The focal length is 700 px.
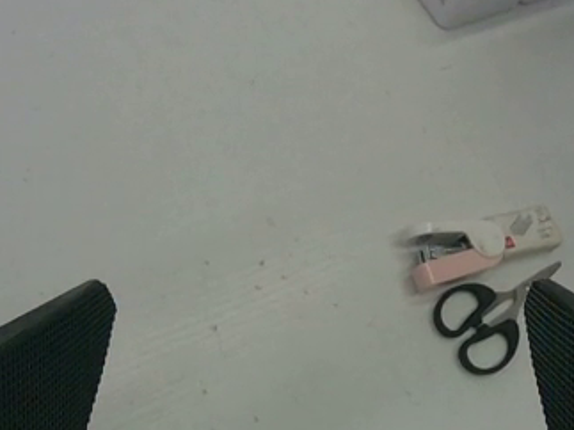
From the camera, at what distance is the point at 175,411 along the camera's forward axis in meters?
0.376

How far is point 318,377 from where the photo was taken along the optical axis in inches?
15.84

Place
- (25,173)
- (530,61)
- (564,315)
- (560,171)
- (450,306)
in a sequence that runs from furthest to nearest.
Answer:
(530,61), (560,171), (450,306), (25,173), (564,315)

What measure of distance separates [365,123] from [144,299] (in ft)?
0.651

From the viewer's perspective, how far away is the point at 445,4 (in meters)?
0.533

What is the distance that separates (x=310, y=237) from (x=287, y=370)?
0.285 feet

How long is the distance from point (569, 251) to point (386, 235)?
0.469 feet

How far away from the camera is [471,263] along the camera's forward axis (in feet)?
1.427

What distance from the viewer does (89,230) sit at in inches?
16.08

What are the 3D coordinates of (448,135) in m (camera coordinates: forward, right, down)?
(0.505, 0.120, -0.058)

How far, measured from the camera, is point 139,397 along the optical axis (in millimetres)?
375

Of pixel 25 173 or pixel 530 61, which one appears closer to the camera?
pixel 25 173

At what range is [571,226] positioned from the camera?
497mm

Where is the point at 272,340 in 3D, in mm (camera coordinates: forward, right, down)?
(406, -8, 73)

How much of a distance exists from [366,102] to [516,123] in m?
0.124

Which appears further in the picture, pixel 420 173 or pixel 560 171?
pixel 560 171

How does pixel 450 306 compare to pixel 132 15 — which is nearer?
pixel 450 306

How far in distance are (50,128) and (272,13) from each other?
7.22 inches

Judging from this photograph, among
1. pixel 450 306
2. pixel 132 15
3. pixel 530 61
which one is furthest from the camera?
pixel 530 61

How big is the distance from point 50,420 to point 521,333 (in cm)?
38.0

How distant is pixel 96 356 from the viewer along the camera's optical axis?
148 millimetres

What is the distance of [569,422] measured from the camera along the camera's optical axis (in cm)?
12.1

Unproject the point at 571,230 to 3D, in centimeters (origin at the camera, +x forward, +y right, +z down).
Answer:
(49.5, 21.0, 1.1)
